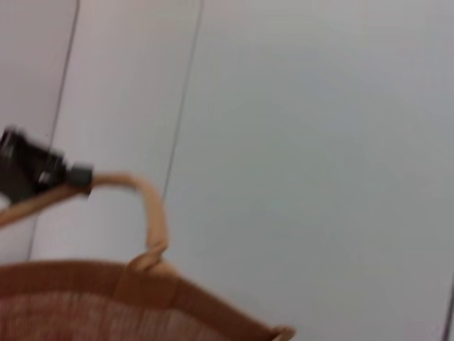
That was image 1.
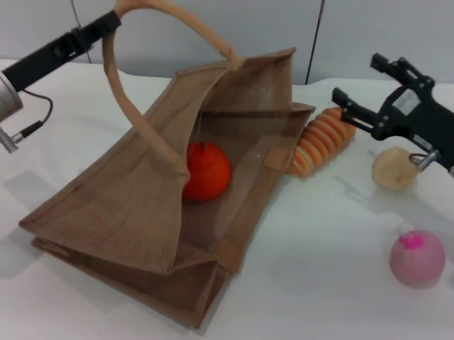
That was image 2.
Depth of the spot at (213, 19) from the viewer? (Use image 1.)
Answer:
roughly 0.548 m
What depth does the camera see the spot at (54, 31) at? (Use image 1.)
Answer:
roughly 0.782 m
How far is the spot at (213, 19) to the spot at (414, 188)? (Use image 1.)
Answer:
roughly 0.324 m
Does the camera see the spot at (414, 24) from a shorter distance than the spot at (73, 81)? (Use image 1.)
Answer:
yes
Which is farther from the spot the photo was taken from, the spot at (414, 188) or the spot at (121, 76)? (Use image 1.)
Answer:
the spot at (121, 76)
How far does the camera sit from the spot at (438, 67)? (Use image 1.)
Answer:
roughly 0.377 m
